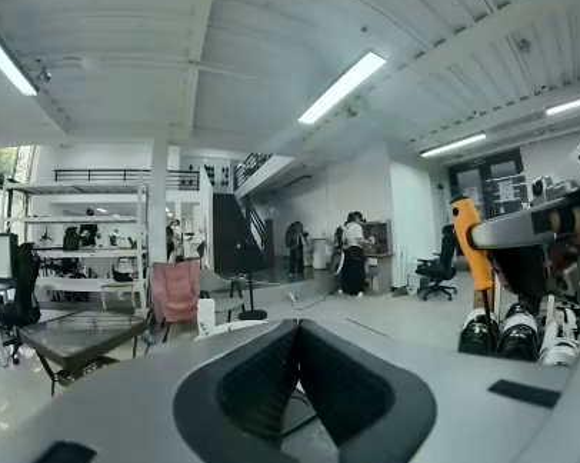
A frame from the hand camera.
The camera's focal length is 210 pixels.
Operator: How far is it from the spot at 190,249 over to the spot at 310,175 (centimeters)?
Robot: Approximately 410.6cm
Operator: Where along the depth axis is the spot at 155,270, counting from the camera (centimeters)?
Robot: Approximately 263.0cm
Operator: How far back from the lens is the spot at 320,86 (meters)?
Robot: Approximately 2.247m
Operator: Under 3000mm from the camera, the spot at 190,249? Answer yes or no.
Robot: No
